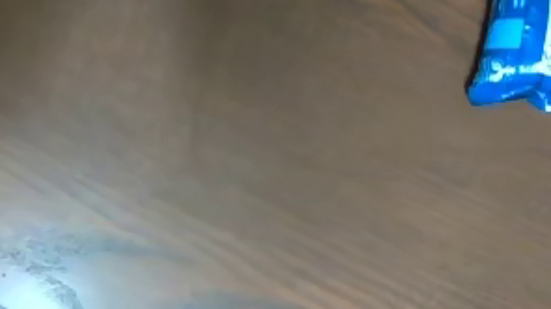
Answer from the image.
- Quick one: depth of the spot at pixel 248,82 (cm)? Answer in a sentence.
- The camera is 38.0 cm from the spot at pixel 248,82.
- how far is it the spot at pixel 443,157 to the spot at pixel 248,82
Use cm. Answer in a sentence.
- The distance is about 13.0 cm.
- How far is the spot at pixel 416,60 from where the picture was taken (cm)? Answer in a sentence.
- The depth is 40.1 cm.
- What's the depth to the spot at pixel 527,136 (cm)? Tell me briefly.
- Around 41.5 cm.
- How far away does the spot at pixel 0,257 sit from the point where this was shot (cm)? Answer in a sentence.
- The camera is 34.6 cm from the spot at pixel 0,257.
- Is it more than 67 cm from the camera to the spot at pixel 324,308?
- no
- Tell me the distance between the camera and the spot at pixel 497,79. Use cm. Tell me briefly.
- Around 38.7 cm.
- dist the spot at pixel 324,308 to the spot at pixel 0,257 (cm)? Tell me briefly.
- About 20.2 cm, straight-line.
